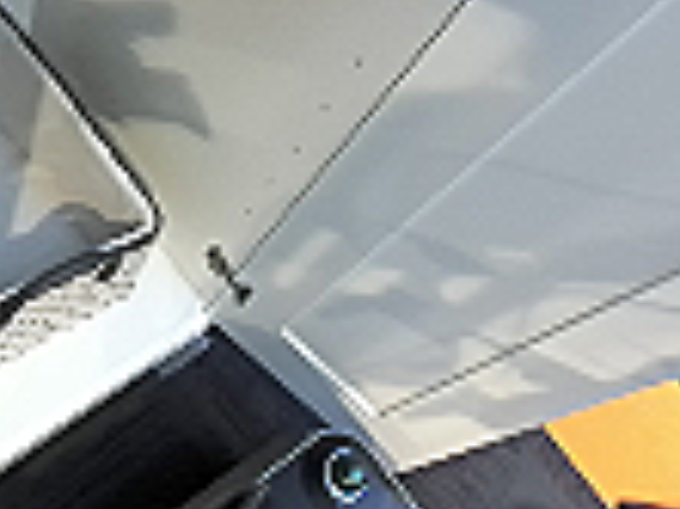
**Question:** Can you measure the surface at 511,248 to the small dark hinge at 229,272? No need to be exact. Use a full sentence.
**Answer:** From the surface at 511,248 to the small dark hinge at 229,272 it is 39 centimetres.

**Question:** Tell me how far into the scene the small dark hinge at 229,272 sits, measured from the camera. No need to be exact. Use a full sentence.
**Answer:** In camera coordinates, the small dark hinge at 229,272 has a depth of 76 centimetres.

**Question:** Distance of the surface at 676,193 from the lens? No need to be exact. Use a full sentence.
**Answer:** Relative to the camera, the surface at 676,193 sits at a depth of 43 centimetres.

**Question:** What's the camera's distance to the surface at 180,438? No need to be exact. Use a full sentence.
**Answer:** The surface at 180,438 is at a depth of 83 centimetres.

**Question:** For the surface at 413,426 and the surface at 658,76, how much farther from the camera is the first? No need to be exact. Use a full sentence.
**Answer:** The range offset of the surface at 413,426 beyond the surface at 658,76 is 35 centimetres.

